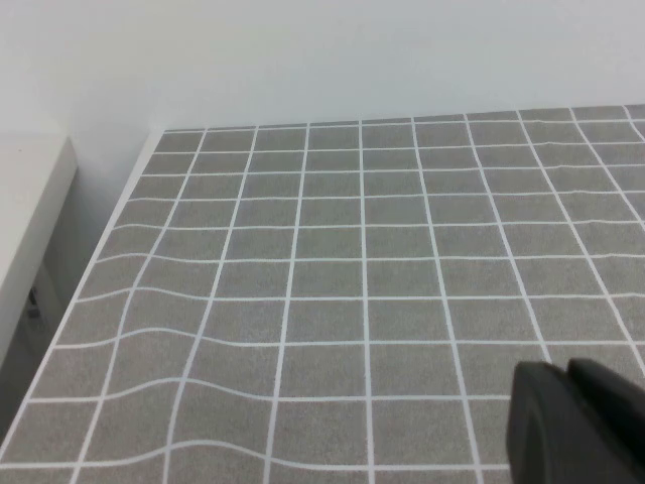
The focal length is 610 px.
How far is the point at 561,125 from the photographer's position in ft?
1.888

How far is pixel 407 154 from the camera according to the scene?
1.747ft

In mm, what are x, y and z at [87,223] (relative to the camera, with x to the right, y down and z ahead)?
(-262, -30, 693)

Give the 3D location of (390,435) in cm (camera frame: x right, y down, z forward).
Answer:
(3.7, 9.5, 31.2)

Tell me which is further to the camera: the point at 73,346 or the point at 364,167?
the point at 364,167

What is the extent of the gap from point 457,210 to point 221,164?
212 mm

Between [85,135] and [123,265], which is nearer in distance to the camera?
[123,265]

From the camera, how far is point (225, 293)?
1.320ft

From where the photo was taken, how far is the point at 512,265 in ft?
1.344

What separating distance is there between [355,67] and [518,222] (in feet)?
0.725

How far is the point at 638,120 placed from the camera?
1.900ft

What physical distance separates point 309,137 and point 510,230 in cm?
22.0

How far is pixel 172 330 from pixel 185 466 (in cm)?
10.6

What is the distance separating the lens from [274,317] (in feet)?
1.258

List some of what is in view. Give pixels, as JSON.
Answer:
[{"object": "white ledge", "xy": [25, 202]}]

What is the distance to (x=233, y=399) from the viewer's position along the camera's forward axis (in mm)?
337

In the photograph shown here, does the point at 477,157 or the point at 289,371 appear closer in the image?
the point at 289,371

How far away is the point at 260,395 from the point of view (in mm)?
339
